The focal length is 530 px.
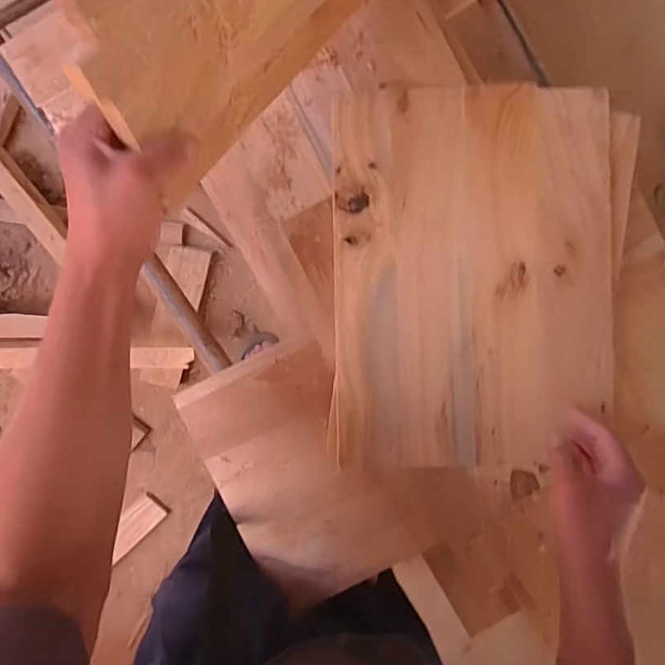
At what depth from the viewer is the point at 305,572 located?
632 millimetres

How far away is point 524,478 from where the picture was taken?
0.62 m

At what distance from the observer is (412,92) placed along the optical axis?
0.56 meters

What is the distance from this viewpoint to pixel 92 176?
1.063 ft

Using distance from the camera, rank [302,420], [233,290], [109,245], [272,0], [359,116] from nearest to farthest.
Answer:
[109,245], [272,0], [359,116], [302,420], [233,290]

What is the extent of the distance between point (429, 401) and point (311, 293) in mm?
176

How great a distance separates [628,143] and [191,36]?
1.571 ft

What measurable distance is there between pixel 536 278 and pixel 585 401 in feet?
0.47

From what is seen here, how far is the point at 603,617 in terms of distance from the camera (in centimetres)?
43.0

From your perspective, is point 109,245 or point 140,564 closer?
point 109,245

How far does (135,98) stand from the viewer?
333 millimetres

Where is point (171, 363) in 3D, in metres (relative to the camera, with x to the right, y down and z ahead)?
(-0.321, 0.061, 1.031)

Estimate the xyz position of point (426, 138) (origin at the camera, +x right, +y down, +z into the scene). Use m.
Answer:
(0.100, -0.208, 0.558)

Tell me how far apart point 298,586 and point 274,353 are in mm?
275

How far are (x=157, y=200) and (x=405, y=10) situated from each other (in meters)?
0.43

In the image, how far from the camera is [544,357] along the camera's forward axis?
581mm

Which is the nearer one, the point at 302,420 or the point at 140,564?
the point at 302,420

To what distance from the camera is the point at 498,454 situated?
1.916 ft

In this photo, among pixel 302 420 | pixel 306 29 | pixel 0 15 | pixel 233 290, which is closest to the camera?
pixel 306 29

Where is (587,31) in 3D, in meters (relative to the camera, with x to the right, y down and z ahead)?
(0.618, -0.734, 1.277)

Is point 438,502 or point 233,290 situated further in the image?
point 233,290

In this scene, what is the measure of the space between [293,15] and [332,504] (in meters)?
0.51

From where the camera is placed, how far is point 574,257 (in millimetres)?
576
